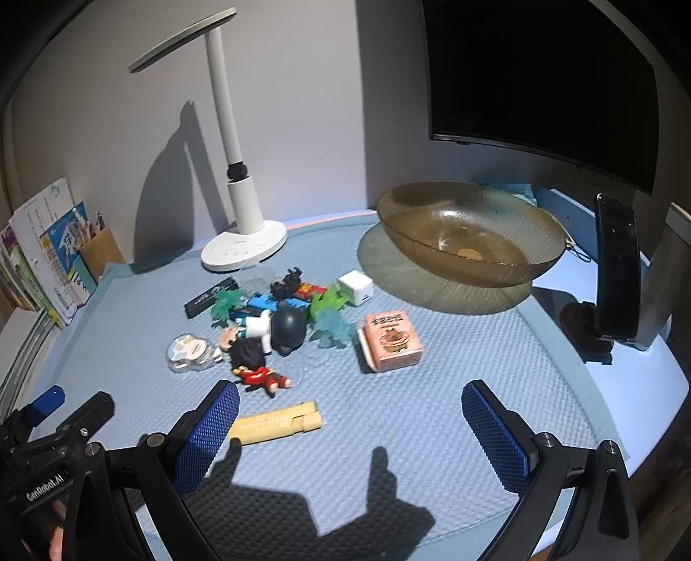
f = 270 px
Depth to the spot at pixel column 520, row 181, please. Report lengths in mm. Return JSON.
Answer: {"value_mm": 505}
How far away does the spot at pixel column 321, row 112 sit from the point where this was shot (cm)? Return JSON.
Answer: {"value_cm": 38.6}
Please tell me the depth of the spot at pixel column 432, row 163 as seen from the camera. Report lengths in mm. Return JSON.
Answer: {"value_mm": 473}
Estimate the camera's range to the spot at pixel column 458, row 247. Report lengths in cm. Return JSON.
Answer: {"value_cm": 38.0}
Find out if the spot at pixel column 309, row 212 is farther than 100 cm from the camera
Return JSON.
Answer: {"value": false}
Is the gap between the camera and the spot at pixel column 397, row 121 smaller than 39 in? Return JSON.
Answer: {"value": true}
